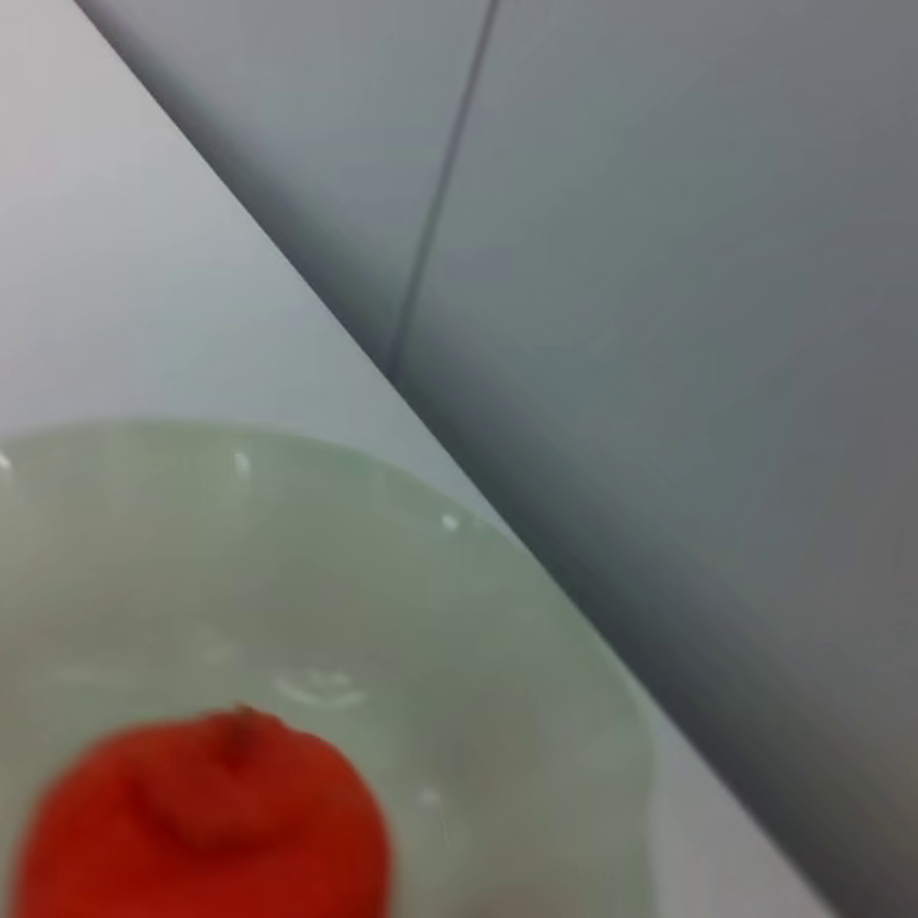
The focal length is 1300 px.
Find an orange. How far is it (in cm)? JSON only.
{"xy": [203, 822], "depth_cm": 27.6}
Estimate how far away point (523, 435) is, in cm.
50.4
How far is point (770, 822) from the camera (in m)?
0.45
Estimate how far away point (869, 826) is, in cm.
42.0
